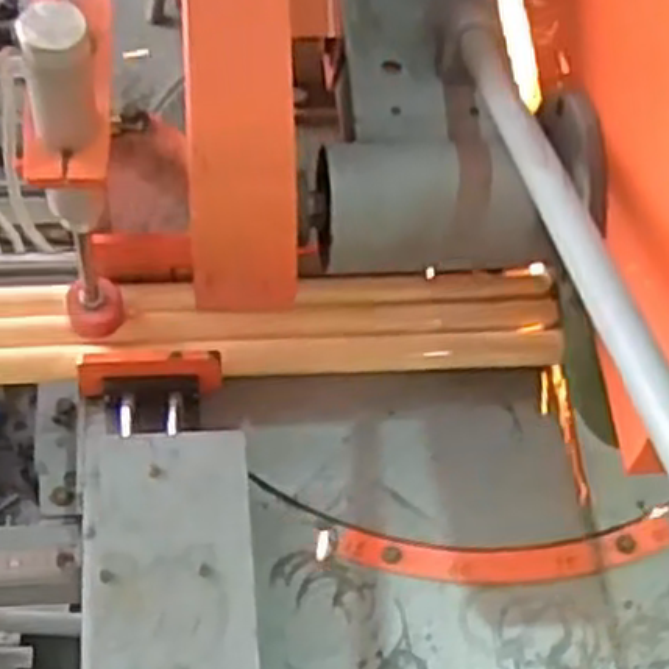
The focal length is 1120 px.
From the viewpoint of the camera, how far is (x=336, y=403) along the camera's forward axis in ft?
2.857

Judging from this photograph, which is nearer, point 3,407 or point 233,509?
point 233,509

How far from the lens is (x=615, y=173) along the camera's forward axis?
693 millimetres

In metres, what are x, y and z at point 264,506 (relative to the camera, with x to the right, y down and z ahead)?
(-0.052, 0.127, 0.813)

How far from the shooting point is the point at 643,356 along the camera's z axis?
49.1 centimetres

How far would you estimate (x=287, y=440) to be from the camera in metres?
0.847

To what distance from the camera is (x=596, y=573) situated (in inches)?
32.09

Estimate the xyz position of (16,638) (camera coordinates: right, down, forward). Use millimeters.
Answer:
(-417, 399, 1418)

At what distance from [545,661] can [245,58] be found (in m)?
0.450

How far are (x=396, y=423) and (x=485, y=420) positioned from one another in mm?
70

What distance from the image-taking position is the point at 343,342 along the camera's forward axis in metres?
0.882

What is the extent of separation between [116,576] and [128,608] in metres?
0.025

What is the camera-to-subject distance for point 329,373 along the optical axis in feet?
2.884

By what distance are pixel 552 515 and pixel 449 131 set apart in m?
0.290

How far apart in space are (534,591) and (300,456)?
199 millimetres

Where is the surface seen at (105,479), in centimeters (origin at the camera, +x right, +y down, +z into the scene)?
(-16.3, 10.4, 78.7)

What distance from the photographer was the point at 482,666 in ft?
2.529

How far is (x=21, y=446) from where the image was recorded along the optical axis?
950 mm

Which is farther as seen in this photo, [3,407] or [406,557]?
[3,407]

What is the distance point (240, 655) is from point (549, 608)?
0.229 metres
